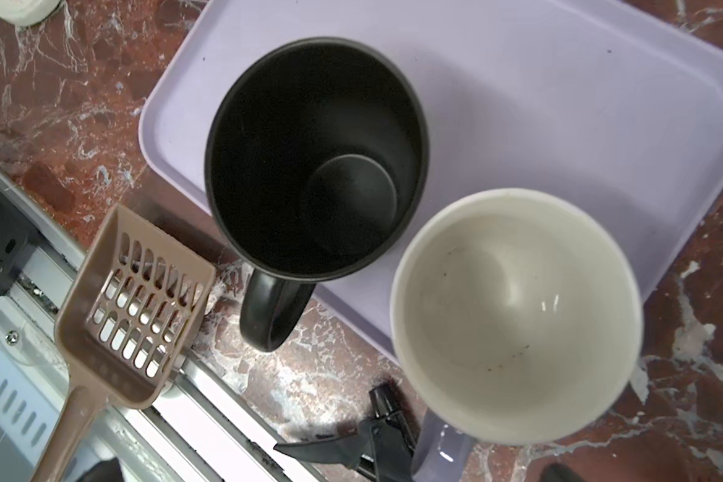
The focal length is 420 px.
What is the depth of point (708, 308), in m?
0.22
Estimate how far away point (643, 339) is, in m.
0.22
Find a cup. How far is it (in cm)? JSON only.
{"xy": [514, 297], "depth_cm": 23.1}
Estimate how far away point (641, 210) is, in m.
0.22
